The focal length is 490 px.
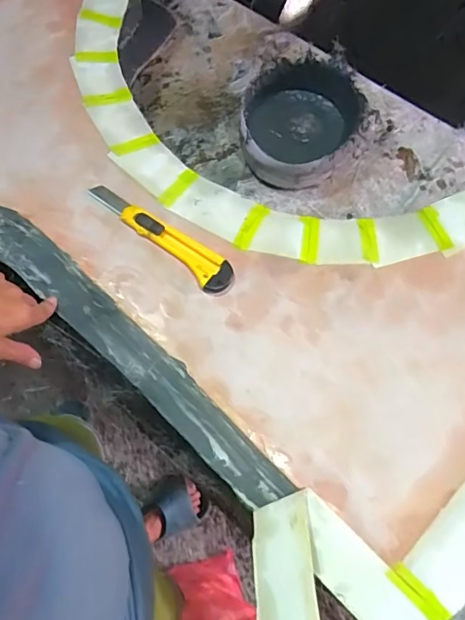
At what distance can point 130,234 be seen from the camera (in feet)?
1.73

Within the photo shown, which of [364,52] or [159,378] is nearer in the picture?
[159,378]

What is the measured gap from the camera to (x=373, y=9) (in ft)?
4.34

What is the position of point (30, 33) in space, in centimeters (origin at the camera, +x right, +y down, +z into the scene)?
(-26.8, -36.6, 59.8)

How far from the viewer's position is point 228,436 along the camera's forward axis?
1.567ft

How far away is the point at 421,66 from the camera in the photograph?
4.423 ft

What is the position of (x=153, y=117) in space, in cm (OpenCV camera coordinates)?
(-13.9, -32.9, 80.1)

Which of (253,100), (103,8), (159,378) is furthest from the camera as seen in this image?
(253,100)

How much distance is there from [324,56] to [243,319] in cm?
46.6

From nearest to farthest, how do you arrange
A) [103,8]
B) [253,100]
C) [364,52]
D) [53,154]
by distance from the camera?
1. [53,154]
2. [103,8]
3. [253,100]
4. [364,52]

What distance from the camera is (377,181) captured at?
781 millimetres

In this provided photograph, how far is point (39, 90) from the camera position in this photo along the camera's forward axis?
56.8 cm

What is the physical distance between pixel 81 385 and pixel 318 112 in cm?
95.7

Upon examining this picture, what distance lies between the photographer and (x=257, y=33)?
86.9 centimetres

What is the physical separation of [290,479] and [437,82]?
1289mm

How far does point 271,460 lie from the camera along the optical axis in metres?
0.47

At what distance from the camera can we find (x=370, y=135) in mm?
773

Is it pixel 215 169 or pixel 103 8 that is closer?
pixel 103 8

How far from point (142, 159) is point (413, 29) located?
1.10m

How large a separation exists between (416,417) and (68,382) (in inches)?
41.50

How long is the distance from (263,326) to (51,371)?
0.98 meters

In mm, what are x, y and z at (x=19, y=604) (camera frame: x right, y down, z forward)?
(-119, 161, 266)

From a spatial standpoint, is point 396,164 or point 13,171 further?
point 396,164
